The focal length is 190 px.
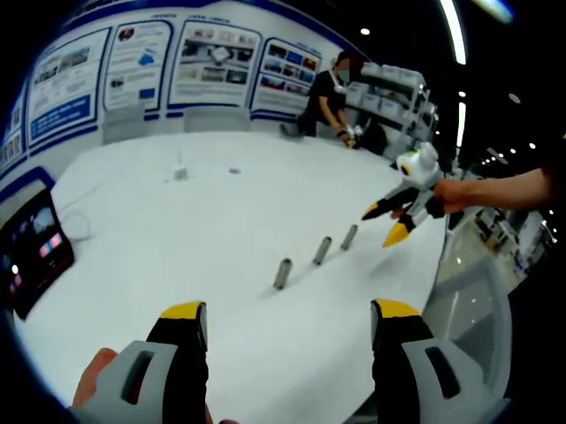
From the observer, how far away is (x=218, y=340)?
176 millimetres

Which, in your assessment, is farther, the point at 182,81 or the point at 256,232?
the point at 182,81

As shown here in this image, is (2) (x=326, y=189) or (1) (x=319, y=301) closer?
(1) (x=319, y=301)

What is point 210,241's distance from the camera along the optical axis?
303 mm

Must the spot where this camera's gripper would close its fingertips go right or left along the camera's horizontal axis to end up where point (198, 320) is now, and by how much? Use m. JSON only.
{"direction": "left", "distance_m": 0.047}

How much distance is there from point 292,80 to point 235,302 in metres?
2.70

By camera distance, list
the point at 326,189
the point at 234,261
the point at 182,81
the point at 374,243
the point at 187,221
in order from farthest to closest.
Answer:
1. the point at 182,81
2. the point at 326,189
3. the point at 374,243
4. the point at 187,221
5. the point at 234,261

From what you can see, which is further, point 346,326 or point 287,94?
point 287,94

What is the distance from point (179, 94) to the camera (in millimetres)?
1431

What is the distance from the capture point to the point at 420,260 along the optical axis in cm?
39.0

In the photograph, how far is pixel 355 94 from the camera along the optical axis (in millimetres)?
2244

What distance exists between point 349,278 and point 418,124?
3.47 metres

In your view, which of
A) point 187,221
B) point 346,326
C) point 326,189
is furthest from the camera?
point 326,189

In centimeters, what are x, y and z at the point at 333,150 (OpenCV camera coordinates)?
(32.6, -44.6, 119.2)

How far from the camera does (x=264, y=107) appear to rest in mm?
2151

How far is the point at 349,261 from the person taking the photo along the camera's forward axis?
1.119 ft

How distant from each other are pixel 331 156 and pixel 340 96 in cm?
79.8

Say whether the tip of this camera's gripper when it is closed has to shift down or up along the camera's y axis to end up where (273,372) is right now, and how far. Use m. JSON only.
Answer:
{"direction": "down", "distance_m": 0.118}

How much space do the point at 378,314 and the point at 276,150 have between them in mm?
837

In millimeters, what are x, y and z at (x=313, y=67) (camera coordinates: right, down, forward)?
(402, -2163, 2077)

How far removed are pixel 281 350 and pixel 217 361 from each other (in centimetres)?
7.7

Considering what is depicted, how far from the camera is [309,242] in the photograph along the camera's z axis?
0.36m

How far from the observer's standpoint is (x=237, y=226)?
1.150ft

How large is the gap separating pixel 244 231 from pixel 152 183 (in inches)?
11.94

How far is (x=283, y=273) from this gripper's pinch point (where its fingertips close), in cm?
12.4

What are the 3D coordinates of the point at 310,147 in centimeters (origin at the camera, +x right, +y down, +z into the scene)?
(15.0, -41.1, 107.0)

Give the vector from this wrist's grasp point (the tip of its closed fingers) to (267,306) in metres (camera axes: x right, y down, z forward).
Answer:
(-0.028, 0.063, 0.117)
